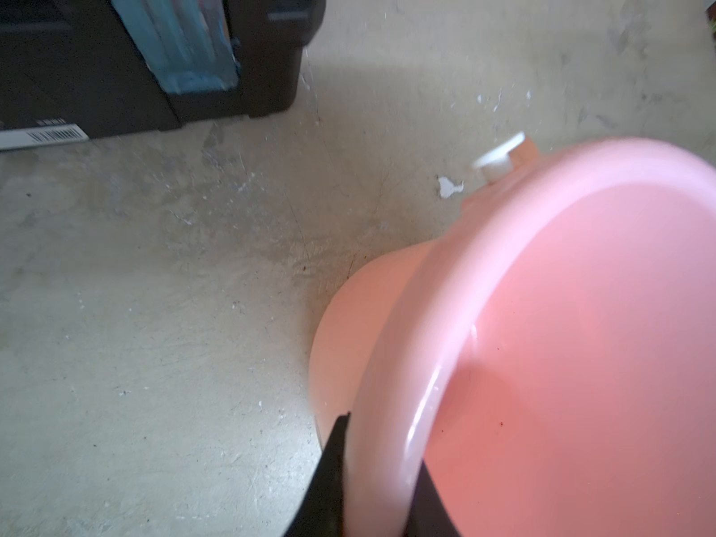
(1) In the actual world, pixel (222, 156) is how far from pixel (108, 348)?
Solution: 162 mm
(2) Along the viewing direction, how far away is pixel (142, 73)?
Solution: 180 mm
(3) the depth at pixel (118, 272)?
Solution: 236 mm
(4) Please report the distance between the lens and pixel (323, 89).
Solution: 290 mm
